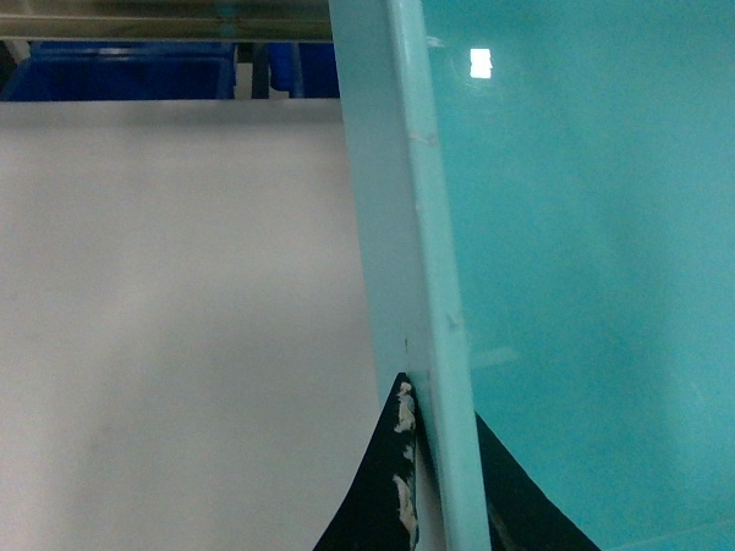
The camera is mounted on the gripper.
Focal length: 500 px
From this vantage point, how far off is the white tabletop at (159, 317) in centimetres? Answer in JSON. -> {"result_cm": 31}
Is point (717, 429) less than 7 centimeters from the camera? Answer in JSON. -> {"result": false}
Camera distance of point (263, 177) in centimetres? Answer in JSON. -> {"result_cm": 38}
